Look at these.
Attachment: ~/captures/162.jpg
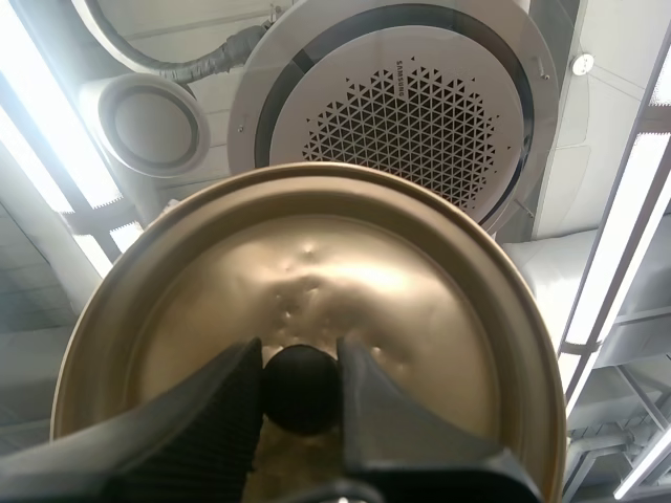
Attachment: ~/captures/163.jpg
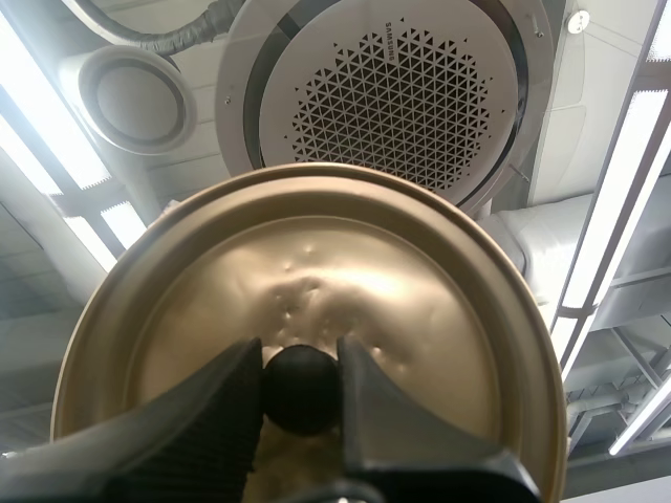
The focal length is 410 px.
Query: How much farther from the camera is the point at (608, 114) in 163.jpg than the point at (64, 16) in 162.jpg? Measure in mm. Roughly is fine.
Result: 470 mm
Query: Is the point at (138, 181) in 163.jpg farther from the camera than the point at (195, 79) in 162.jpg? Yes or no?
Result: yes
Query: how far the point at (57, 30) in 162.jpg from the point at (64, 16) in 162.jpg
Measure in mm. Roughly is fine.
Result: 77 mm
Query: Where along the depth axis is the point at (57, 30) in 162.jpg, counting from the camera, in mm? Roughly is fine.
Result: 1125 mm
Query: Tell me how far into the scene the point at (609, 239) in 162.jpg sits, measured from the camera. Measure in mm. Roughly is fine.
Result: 1474 mm
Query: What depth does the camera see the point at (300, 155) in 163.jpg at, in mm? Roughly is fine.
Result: 1131 mm
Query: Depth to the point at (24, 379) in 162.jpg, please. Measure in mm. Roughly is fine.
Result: 1902 mm
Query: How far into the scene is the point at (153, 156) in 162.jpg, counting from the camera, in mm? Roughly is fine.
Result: 1175 mm
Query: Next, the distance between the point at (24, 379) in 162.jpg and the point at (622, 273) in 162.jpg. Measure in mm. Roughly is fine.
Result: 2650 mm
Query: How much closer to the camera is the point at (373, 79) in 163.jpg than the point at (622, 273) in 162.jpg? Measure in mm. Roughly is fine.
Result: 528 mm
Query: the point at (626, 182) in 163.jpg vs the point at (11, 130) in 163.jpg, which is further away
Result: the point at (626, 182) in 163.jpg
